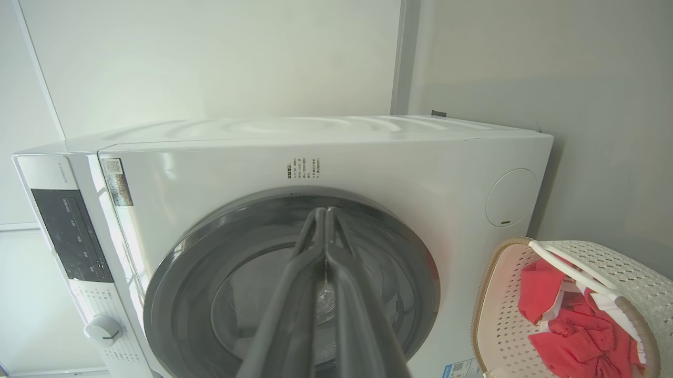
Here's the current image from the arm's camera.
Comparing the spot at 123,354 with the spot at 143,218, the nearer to the camera is the spot at 143,218.
Between the spot at 110,211 and the spot at 524,86, the one lying at greater depth is the spot at 524,86.
Given the spot at 434,34 and the spot at 621,113, the farther one from the lens is the spot at 434,34.
The spot at 82,236 has a depth from the camera of 40 cm.
As the crow flies, the spot at 143,218 to the spot at 110,211 is 7 cm.
The real-world distance between the spot at 621,113 and the spot at 434,34 is approximately 61 cm.
